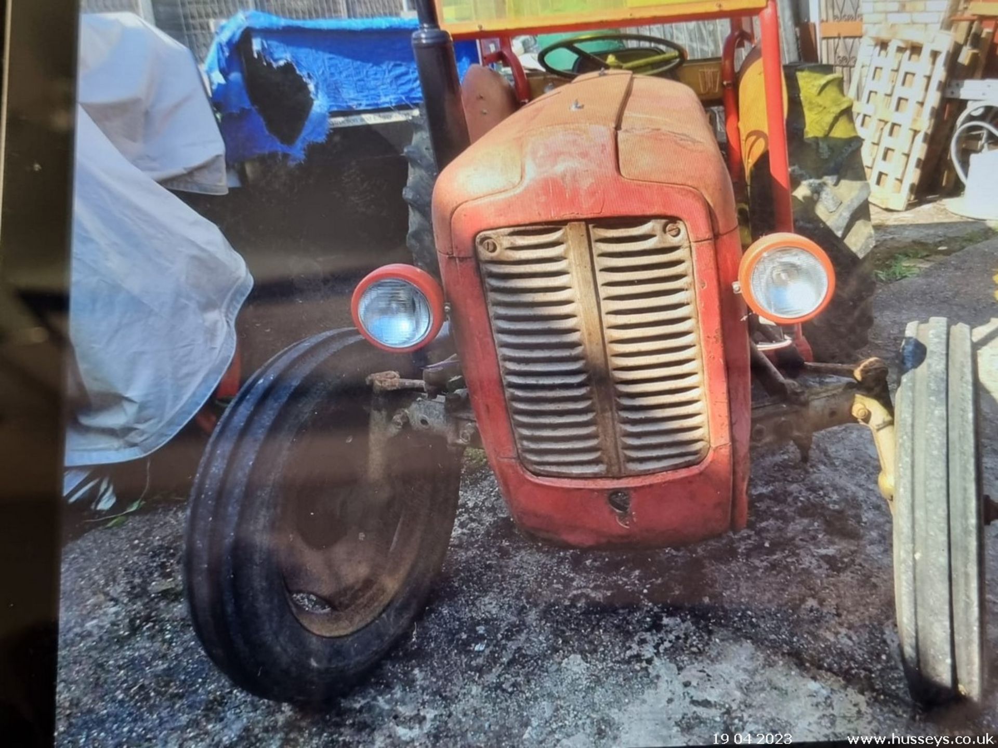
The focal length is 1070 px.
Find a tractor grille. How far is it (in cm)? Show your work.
Location: (598, 344)
Opposite edges: (562, 224), (636, 473)
Apparent span = √((636 − 562)² + (473 − 224)²) = 260 px
Real span ≈ 49.4 cm
Depth = focal length × real span / apparent span = 1070 × 49.4 / 260 = 203.3 cm
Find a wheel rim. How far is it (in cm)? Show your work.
Location: (342, 530)
Opposite edges: (338, 414), (346, 633)
Apparent span = √((346 − 338)² + (633 − 414)²) = 219 px
Real span ≈ 50.2 cm
Depth = focal length × real span / apparent span = 1070 × 50.2 / 219 = 245.3 cm
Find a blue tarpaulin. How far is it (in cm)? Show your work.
Location: (324, 71)
Opposite edges: (211, 91), (474, 45)
Apparent span = √((474 − 211)² + (91 − 45)²) = 267 px
Real span ≈ 105.9 cm
Depth = focal length × real span / apparent span = 1070 × 105.9 / 267 = 424.4 cm
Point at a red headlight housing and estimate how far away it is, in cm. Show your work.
Location: (786, 278)
Opposite edges: (742, 259), (831, 296)
Apparent span = √((831 − 742)² + (296 − 259)²) = 96 px
Real span ≈ 17.9 cm
Depth = focal length × real span / apparent span = 1070 × 17.9 / 96 = 199.5 cm
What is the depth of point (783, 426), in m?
2.213
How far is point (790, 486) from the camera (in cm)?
286.5
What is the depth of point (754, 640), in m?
2.329
